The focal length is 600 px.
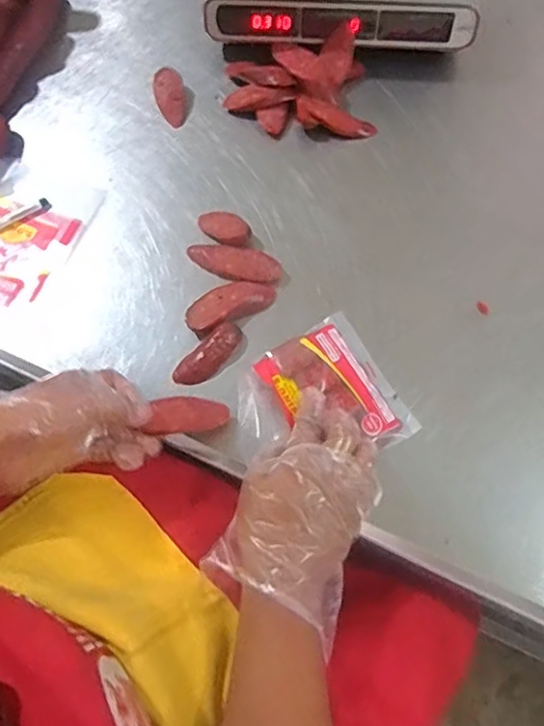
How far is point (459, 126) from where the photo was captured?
2.508ft

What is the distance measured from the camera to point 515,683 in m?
1.26

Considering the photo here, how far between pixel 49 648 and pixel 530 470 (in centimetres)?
45.8

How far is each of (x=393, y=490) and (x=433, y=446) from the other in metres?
0.06

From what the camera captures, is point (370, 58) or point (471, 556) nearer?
point (471, 556)

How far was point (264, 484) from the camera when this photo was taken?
0.54 m

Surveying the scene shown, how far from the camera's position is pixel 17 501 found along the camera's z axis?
53.5 cm

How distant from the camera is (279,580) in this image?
1.663ft

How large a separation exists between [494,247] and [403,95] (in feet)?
0.80

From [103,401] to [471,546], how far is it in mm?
368

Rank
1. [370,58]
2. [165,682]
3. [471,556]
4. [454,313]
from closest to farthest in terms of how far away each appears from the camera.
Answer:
[165,682]
[471,556]
[454,313]
[370,58]

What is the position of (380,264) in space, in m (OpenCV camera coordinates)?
(0.129, -0.119, 0.699)

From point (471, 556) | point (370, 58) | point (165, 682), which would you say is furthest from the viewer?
point (370, 58)

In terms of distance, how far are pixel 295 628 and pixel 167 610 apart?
105mm

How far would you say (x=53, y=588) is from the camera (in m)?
0.47

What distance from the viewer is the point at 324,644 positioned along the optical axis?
49.3 centimetres

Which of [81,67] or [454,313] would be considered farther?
[81,67]

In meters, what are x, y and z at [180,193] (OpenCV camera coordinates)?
(-0.109, -0.210, 0.722)

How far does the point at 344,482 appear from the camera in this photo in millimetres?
531

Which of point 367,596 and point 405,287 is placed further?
point 405,287

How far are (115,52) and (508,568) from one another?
0.79 metres

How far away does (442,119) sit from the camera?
767 mm

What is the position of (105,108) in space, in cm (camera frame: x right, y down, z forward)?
(-21.4, -33.5, 76.7)
